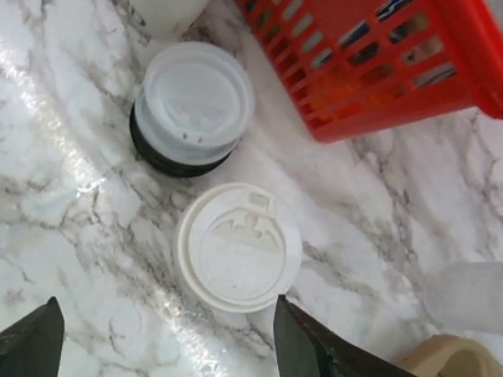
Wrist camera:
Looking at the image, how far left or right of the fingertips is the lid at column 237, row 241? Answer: Something like 4.1cm to the right.
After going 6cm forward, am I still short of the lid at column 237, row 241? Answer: Yes
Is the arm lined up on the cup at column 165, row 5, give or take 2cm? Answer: No
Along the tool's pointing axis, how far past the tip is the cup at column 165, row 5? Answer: About 29.4cm, forward only.
